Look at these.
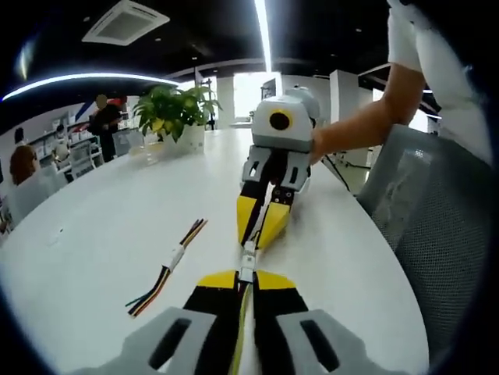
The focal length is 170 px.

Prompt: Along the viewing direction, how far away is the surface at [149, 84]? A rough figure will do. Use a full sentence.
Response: The image puts the surface at [149, 84] at a depth of 4.26 m.

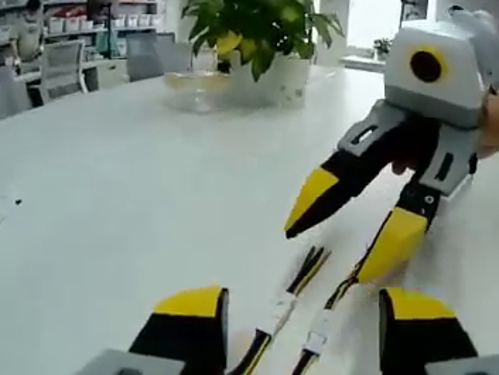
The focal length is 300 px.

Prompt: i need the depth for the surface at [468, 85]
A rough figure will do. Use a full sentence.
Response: In camera coordinates, the surface at [468, 85] has a depth of 0.14 m.

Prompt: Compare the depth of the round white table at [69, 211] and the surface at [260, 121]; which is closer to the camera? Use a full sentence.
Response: When the round white table at [69, 211] and the surface at [260, 121] are compared by distance to the camera, the closer is the round white table at [69, 211].

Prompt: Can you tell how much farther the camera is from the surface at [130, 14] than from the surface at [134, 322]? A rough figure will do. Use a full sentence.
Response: Behind the surface at [134, 322], at a greater camera distance, sits the surface at [130, 14], by 4.72 m.

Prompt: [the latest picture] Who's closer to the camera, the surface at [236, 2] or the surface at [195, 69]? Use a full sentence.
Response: Between the surface at [236, 2] and the surface at [195, 69], the one closer to the camera is the surface at [236, 2].

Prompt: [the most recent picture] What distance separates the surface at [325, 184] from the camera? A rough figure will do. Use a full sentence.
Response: The estimated depth of the surface at [325, 184] from the camera is 0.18 m.

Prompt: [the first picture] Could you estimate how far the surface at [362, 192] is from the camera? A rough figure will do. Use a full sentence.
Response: The estimated depth of the surface at [362, 192] from the camera is 0.26 m.

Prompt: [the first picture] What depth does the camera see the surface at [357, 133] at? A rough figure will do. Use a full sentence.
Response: The range from the camera to the surface at [357, 133] is 0.23 m.

